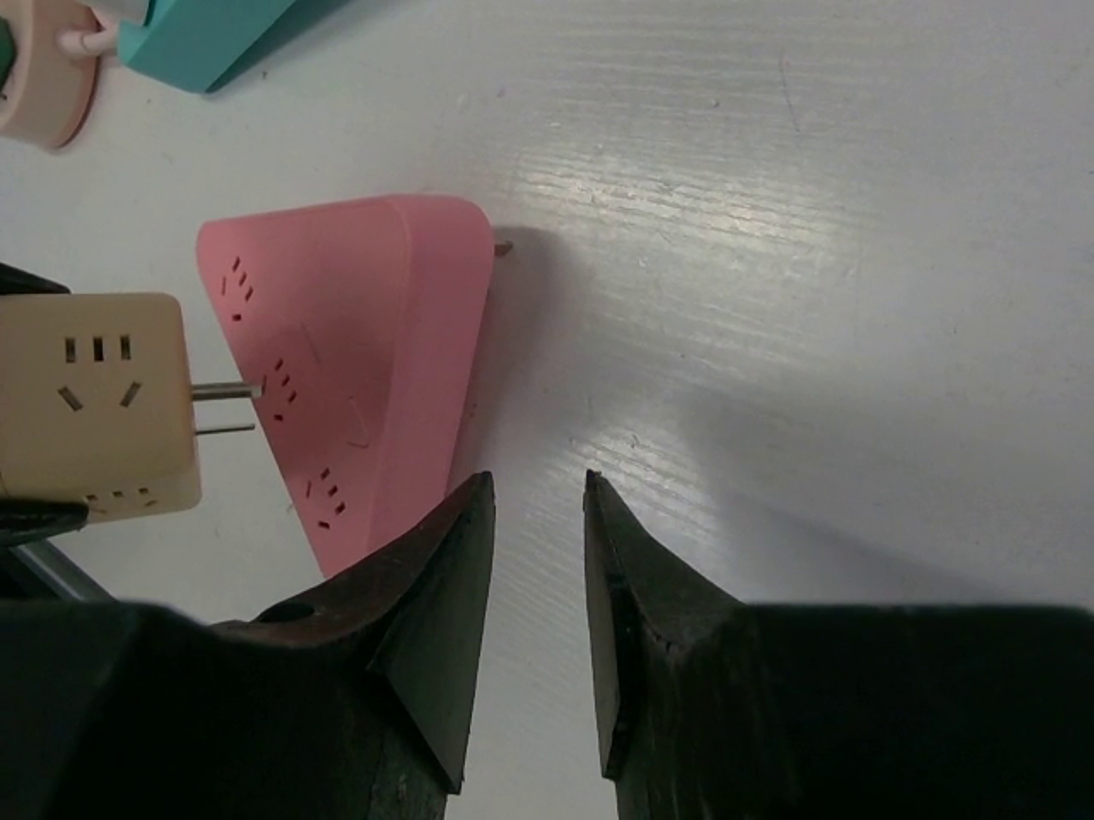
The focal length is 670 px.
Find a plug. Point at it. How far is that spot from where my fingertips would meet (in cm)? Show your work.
Where the fingertips would meet: at (536, 490), depth ≈ 14.9 cm
Plug: at (96, 393), depth ≈ 17.8 cm
Forward = object depth − fingertip depth = 17.8 − 14.9 = 2.9 cm
Right of the fingertips ≈ -11.9 cm
Down from the fingertips ≈ -2.2 cm
Total distance = √(forward² + right² + down²) = √(2.9² + (-11.9)² + (-2.2)²) = 12.4 cm
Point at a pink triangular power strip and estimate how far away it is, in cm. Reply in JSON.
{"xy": [347, 303], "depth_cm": 19.5}
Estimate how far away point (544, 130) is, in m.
0.206
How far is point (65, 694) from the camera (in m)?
0.031
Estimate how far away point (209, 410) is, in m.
0.308
